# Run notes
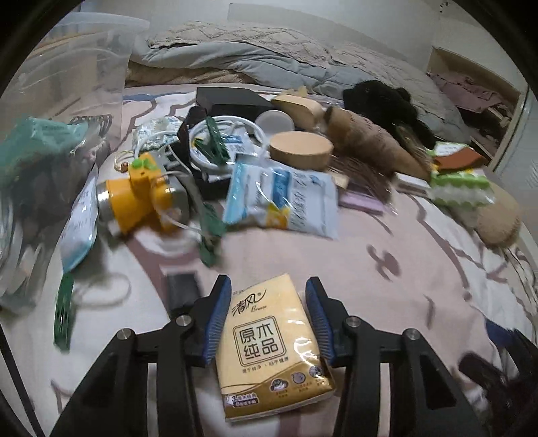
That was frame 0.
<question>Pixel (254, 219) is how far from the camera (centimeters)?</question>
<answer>Looks like 16.2 cm.</answer>
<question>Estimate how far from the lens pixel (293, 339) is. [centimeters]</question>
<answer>Roughly 8.8 cm from the viewpoint.</answer>
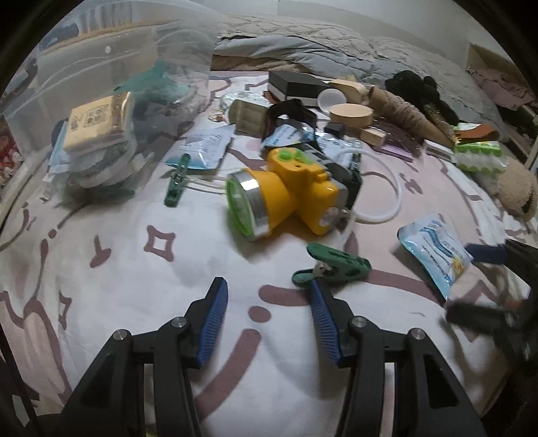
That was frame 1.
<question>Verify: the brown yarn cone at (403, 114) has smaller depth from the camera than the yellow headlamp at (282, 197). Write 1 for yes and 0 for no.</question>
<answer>0</answer>
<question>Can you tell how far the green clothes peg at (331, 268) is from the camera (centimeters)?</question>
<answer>That's 11.8 cm.</answer>
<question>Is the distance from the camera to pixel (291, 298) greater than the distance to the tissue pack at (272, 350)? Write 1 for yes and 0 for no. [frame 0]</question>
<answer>1</answer>
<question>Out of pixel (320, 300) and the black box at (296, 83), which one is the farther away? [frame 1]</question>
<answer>I think the black box at (296, 83).</answer>
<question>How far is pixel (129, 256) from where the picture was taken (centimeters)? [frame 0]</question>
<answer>Approximately 13.1 cm.</answer>
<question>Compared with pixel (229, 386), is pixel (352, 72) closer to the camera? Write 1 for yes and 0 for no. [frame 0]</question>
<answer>0</answer>
